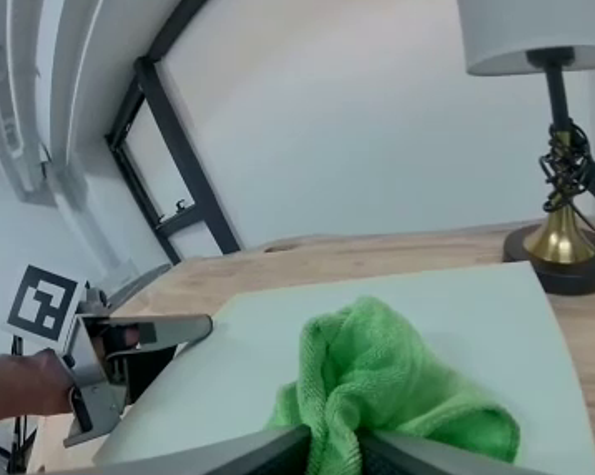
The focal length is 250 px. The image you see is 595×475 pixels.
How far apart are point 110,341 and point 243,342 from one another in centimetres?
12.3

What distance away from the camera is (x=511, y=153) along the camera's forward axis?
52.9cm

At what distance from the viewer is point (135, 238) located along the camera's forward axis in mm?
1911

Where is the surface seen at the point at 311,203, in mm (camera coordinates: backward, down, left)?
(-1031, -137, -55)

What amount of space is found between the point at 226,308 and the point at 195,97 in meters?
1.204

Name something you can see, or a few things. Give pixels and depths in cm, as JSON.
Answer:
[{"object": "board", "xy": [263, 357], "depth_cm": 17.8}]

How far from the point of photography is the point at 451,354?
11.4 cm

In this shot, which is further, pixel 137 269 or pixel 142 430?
pixel 137 269

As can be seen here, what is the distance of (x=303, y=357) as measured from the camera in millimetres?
100

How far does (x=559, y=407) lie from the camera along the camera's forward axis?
5.4 centimetres

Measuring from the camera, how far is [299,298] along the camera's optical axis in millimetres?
242

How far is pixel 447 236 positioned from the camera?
34.8 cm

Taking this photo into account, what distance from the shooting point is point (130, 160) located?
185.2 cm

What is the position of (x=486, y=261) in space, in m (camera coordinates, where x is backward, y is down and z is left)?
(-0.256, 0.018, -0.227)

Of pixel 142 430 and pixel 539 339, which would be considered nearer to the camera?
pixel 539 339

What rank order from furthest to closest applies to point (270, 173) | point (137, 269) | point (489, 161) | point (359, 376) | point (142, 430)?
point (137, 269) → point (270, 173) → point (489, 161) → point (142, 430) → point (359, 376)

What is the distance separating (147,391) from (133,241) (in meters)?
2.052

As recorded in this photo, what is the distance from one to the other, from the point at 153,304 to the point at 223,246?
0.791 metres
